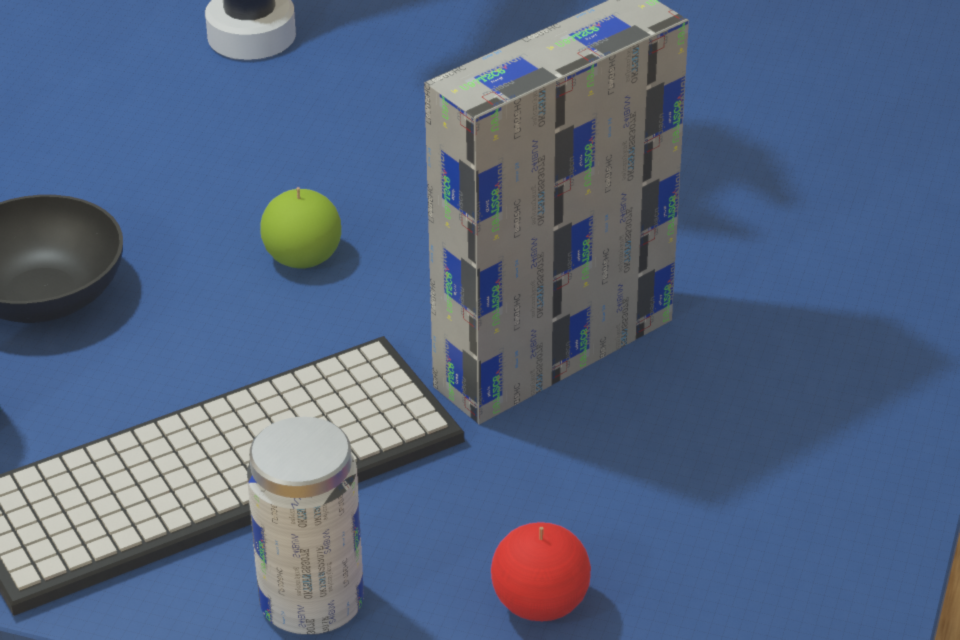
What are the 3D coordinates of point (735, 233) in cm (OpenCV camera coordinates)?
(21.4, -7.2, 195.0)

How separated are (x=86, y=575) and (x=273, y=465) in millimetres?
196

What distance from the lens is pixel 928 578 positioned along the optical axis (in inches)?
64.54

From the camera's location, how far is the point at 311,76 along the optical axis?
2.139 m

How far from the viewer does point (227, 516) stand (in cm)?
167.4

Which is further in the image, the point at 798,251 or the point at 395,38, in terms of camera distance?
the point at 395,38

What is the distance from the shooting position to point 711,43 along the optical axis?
217.6cm

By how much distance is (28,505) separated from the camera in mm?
1684

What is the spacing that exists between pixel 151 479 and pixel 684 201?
0.546 meters

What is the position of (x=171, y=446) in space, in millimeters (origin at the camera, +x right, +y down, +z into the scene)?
(-229, 94, 1732)

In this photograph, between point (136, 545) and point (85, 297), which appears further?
point (85, 297)

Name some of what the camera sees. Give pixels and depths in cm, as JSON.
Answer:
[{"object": "jar", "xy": [305, 525], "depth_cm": 153.0}, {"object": "keyboard", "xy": [198, 471], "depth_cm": 170.6}]

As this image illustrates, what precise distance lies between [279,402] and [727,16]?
0.687 meters

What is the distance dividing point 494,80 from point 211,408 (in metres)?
0.344

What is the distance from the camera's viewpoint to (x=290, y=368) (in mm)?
1821

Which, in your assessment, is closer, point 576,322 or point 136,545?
point 136,545

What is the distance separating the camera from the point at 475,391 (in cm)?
175.0

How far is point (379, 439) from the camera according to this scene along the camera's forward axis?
5.680 ft
